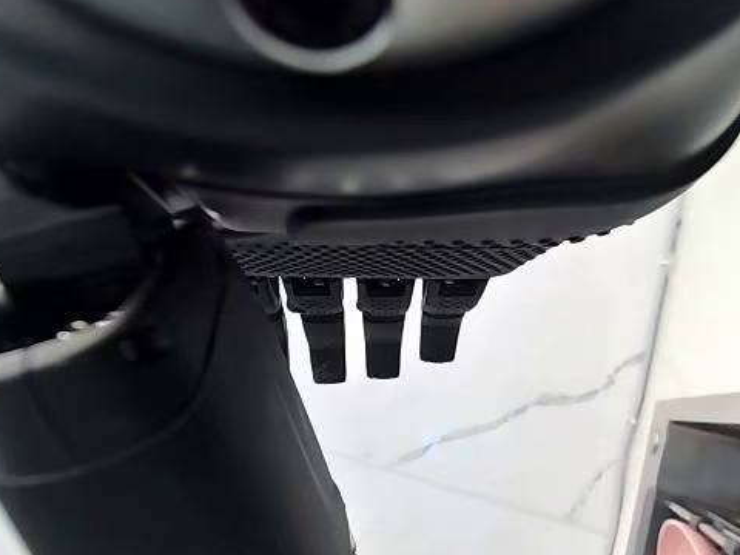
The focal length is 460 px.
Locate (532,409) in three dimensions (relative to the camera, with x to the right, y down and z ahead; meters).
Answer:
(0.201, 0.163, 0.559)

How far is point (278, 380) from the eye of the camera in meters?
0.067

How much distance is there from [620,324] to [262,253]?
22.96 inches

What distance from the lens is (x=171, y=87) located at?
5.1cm

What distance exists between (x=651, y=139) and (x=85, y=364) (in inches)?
2.84

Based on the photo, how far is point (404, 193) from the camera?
67mm

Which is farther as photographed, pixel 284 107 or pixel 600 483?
pixel 600 483

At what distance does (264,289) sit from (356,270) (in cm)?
2.4

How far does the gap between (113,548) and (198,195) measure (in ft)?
0.139

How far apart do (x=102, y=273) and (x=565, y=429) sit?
0.593 metres

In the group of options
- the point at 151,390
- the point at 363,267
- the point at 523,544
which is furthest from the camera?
the point at 523,544

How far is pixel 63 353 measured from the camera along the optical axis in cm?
4.6

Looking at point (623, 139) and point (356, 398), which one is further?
point (356, 398)

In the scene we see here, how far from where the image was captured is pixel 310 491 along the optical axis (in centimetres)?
6.8

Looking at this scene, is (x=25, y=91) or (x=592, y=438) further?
(x=592, y=438)

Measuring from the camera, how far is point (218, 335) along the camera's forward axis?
57 mm

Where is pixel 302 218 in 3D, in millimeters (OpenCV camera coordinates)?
(-10, -9, 69)

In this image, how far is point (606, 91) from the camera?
0.188 feet

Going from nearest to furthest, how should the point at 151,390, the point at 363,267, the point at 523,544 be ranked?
1. the point at 151,390
2. the point at 363,267
3. the point at 523,544

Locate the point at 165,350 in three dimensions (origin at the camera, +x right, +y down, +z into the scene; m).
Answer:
(-0.022, 0.008, 0.050)

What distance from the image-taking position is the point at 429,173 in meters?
0.063

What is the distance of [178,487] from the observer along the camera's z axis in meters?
0.049

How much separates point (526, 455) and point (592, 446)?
0.257 ft
